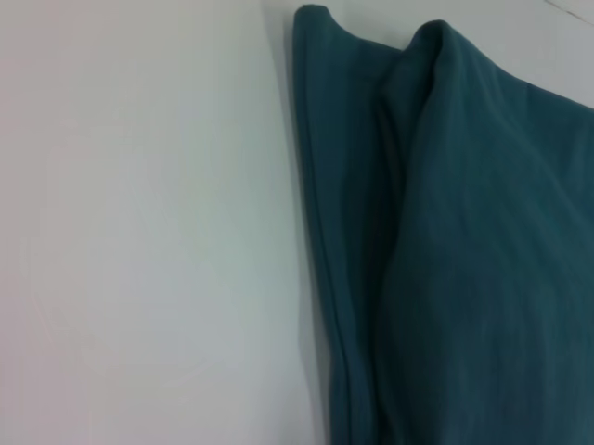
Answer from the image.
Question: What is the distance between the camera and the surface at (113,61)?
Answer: 21.4 centimeters

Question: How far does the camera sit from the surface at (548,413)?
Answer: 21.2 centimeters

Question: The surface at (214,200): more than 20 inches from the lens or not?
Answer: nope

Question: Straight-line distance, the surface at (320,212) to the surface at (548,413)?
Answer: 11.3 centimeters

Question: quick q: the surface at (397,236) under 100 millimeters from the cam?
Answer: nope

